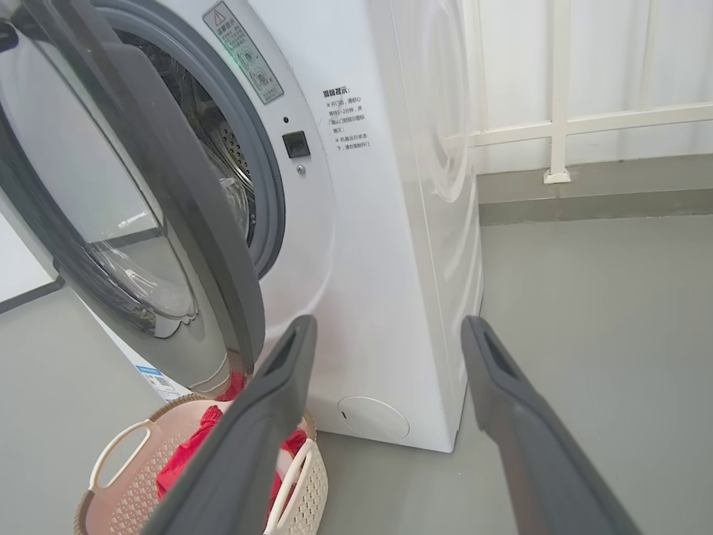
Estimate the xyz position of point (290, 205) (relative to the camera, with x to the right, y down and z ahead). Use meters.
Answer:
(-0.064, -0.060, 0.359)

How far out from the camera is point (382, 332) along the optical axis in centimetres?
38.1

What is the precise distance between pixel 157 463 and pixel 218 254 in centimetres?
45.6

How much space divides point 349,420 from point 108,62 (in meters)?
0.46

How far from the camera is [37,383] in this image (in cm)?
89.5

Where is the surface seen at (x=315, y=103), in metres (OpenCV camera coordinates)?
(-0.030, -0.123, 0.274)

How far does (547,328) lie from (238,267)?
0.58m

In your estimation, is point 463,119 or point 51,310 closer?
point 463,119

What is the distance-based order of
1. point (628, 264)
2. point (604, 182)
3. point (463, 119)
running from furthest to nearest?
point (604, 182) → point (628, 264) → point (463, 119)

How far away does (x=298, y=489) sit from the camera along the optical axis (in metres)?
0.39

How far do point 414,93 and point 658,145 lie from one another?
0.90m

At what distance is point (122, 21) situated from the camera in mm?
305

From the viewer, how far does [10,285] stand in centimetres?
120.9

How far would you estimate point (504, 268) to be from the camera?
78.4 cm

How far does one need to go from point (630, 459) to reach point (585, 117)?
0.75 m

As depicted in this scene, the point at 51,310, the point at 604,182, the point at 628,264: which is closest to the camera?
the point at 628,264

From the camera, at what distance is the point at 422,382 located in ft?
1.32

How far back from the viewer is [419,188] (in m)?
0.32

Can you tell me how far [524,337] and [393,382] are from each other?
1.054ft

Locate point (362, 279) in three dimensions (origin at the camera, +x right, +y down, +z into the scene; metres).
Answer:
(0.007, 0.011, 0.350)

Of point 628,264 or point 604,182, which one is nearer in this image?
point 628,264

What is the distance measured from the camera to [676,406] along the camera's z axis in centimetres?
45.6
